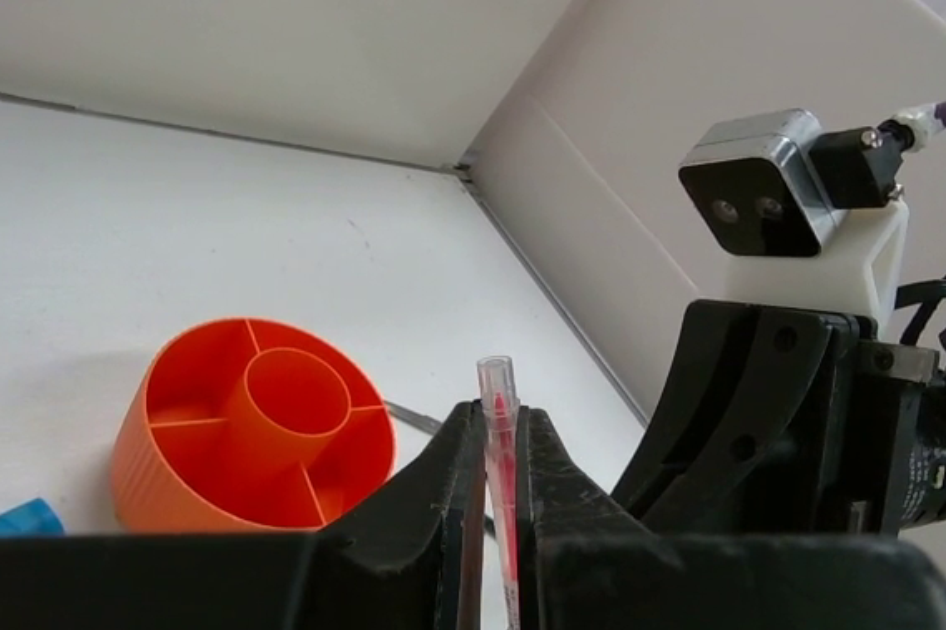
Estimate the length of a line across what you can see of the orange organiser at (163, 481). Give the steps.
True span: about 15.0 cm
Opposite edges: (122, 425), (391, 425)
Span in the image = 391 - 122 = 269 px
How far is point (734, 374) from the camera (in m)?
0.193
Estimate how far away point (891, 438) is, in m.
0.176
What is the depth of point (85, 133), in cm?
55.7
